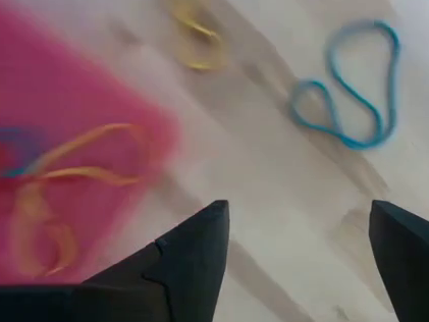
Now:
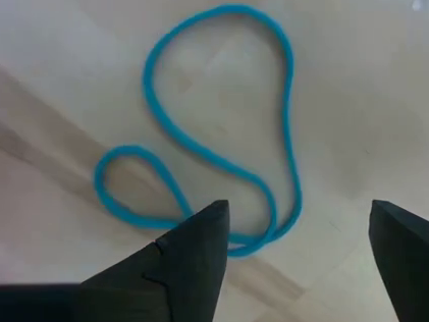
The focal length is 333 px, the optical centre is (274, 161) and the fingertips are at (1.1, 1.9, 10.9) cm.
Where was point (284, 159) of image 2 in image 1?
[388, 97]
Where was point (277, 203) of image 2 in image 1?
[382, 122]
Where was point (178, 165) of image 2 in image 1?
[335, 95]
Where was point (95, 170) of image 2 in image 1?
[291, 93]
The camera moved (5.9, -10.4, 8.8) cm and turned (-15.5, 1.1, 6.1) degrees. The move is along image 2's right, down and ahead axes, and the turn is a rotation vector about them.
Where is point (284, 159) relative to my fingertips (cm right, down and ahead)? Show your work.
In image 1: (388, 97)
Lens distortion: small
With the camera's turn undone = (388, 97) rotated by (15.5, -1.1, -6.1) degrees = (379, -16)
Disparity in y = -16 - 159 = -175 px
Pixels from centre = -16 - 161 = -177 px
Depth = (focal length * move down - pixels from centre * move ahead) / disparity = (333 * (-10.4) - (-177) * 8.8) / (-175) = (-3463.2 - (-1557.6)) / (-175) = -1905.6 / (-175) = 10.9 cm
Right of the camera = (x - centre x) * depth / focal length = (284 - 274) * 10.9 / 333 = 0.3 cm
Down from the camera = (y - centre y) * depth / focal length = (159 - 161) * 10.9 / 333 = -0.1 cm
From the fingertips = (right, down, depth) - fingertips = (0.3, -0.1, 10.9) - (1.1, 1.9, 10.9) = (-0.8, -2.0, 0.0) cm
Between the fingers? maybe
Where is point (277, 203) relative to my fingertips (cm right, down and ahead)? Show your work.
In image 1: (382, 122)
Lens distortion: small
With the camera's turn undone = (382, 122) rotated by (15.5, -1.1, -6.1) degrees = (373, 14)
Disparity in y = 14 - 203 = -189 px
Pixels from centre = 14 - 161 = -147 px
Depth = (focal length * move down - pixels from centre * move ahead) / disparity = (333 * (-10.4) - (-147) * 8.8) / (-189) = (-3463.2 - (-1293.6)) / (-189) = -2169.6 / (-189) = 11.5 cm
Right of the camera = (x - centre x) * depth / focal length = (277 - 274) * 11.5 / 333 = 0.1 cm
Down from the camera = (y - centre y) * depth / focal length = (203 - 161) * 11.5 / 333 = 1.5 cm
From the fingertips = (right, down, depth) - fingertips = (0.1, 1.5, 11.5) - (1.1, 1.9, 10.9) = (-1.0, -0.4, 0.6) cm
Between the fingers? maybe
